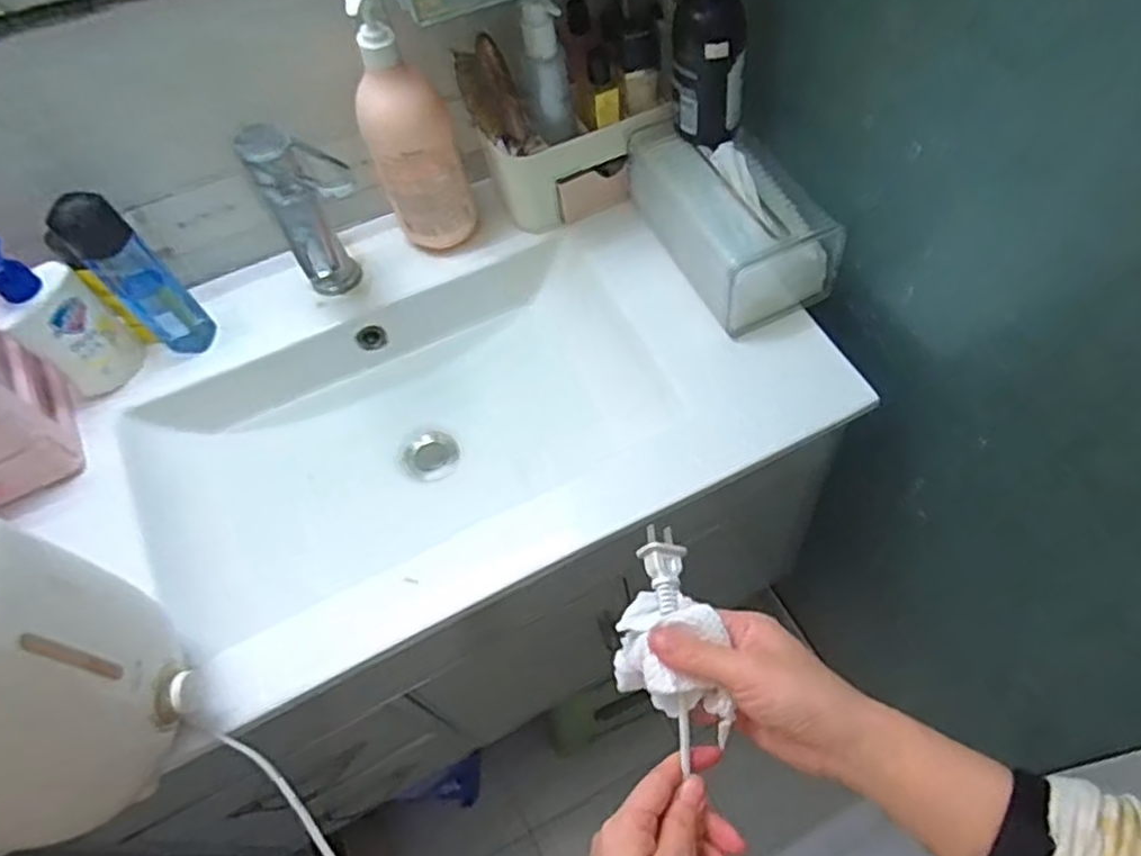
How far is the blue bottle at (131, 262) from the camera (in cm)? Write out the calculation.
Opposite edges: (55, 199), (206, 350)
Real size: about 19.1 cm
Size in the image = sqrt((206 - 55)^2 + (350 - 199)^2) = 214 px
Focal length: about 750 px
Depth = focal length * real size / size in the image = 750 * 19.1 / 214 = 66.9 cm
